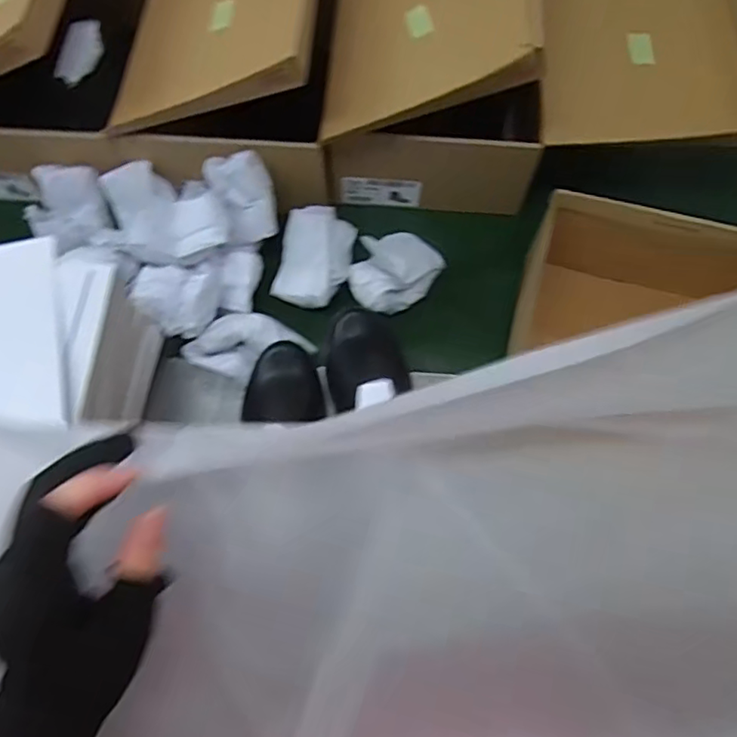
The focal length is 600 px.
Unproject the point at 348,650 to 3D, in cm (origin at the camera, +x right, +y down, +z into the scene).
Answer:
(-1.1, 15.5, 32.9)

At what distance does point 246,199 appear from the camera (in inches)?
27.85

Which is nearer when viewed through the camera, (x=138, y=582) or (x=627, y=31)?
(x=138, y=582)

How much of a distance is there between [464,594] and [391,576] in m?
0.042

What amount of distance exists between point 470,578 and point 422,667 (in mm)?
54

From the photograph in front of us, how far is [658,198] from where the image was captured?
104.2 cm

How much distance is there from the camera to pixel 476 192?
78.2 cm

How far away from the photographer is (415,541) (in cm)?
34.9

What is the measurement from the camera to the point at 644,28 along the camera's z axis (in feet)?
2.506

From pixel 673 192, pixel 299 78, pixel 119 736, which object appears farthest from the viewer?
pixel 673 192

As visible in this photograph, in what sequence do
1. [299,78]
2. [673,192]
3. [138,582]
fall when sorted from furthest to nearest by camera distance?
1. [673,192]
2. [299,78]
3. [138,582]

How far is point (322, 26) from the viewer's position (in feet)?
2.810

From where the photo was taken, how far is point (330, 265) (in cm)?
70.6

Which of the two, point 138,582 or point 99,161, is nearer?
point 138,582

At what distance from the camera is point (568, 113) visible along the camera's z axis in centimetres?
72.4

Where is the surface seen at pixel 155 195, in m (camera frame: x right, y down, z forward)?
(-0.268, -0.217, 0.756)

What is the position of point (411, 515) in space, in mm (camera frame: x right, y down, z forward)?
(26, 86, 353)

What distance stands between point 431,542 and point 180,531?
14.2cm

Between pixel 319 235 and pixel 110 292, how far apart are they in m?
0.256

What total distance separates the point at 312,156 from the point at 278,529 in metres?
0.501

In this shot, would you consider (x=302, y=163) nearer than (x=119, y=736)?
No

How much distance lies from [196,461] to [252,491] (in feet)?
0.144

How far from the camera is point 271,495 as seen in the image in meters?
0.346
